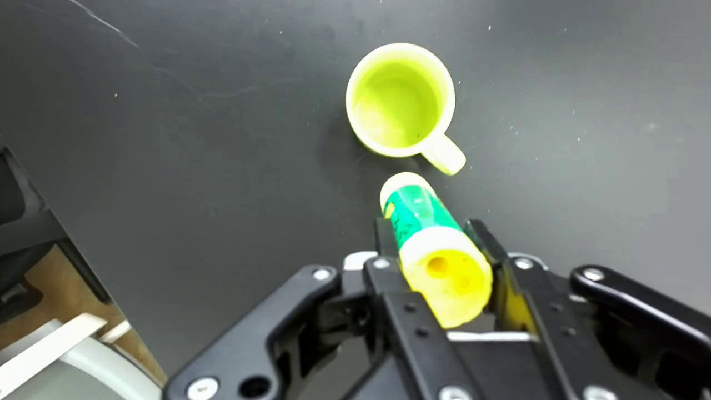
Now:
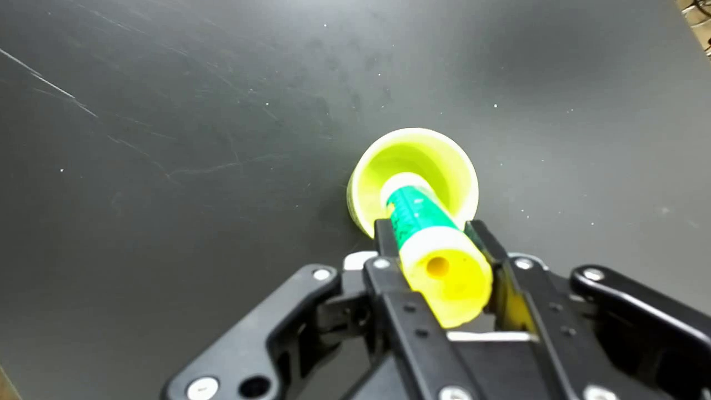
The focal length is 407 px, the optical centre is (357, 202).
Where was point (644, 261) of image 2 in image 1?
[629, 175]
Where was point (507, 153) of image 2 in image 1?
[501, 74]
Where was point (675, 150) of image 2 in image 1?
[669, 68]
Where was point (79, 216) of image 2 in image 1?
[130, 133]
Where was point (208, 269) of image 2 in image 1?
[236, 178]
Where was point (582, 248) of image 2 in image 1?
[568, 163]
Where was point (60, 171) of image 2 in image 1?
[113, 96]
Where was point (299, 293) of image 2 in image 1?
on the gripper
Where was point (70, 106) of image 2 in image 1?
[117, 39]
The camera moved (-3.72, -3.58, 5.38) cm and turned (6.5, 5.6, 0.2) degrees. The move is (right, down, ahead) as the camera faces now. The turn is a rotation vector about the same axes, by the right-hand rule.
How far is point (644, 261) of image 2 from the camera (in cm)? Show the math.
In image 1: (629, 175)
Lens distortion: small
Without the rotation = (629, 175) rotated by (-6.5, -5.6, -0.2) degrees = (575, 221)
Parallax in x = 575 - 644 = -69 px
Pixels from centre = 575 - 357 = 218 px
Depth = (focal length * move right - pixels from centre * move ahead) / parallax = (407 * (-3.72) - 218 * 5.38) / (-69) = (-1514.04 - 1172.84) / (-69) = -2686.88 / (-69) = 38.9 cm
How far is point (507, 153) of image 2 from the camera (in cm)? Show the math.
In image 1: (501, 74)
Lens distortion: small
Without the rotation = (501, 74) rotated by (-6.5, -5.6, -0.2) degrees = (454, 126)
Parallax in x = 454 - 507 = -53 px
Pixels from centre = 454 - 357 = 97 px
Depth = (focal length * move right - pixels from centre * move ahead) / parallax = (407 * (-3.72) - 97 * 5.38) / (-53) = (-1514.04 - 521.86) / (-53) = -2035.9 / (-53) = 38.4 cm
